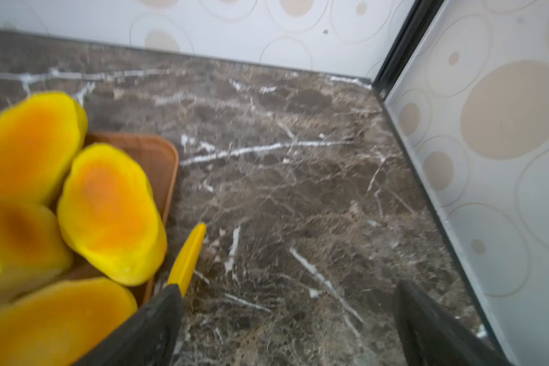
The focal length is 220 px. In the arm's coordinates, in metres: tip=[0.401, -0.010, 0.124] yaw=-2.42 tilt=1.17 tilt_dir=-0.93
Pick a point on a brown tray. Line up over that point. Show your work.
Brown tray: pixel (152, 150)
Where the gripper would land: (266, 326)
Error right in the image ≈ -0.139 m
Error up in the image ≈ 0.145 m
Image right, in the arm's axes = (cos(yaw), sin(yaw)) = (cos(-2.42), sin(-2.42)) = (-0.751, -0.661)
Image up, in the arm's axes = (-sin(yaw), cos(yaw)) = (0.661, -0.751)
Move = error right × image right + error up × image up = -0.139 × (-0.751, -0.661) + 0.145 × (0.661, -0.751) = (0.200, -0.017) m
Target = tip + move = (0.401, -0.010) + (0.200, -0.017) = (0.601, -0.027) m
Length of the move = √(0.200² + (-0.017)²) = 0.201 m
Lined up to begin with (within 0.02 m)? 0.201 ≥ 0.02, so no
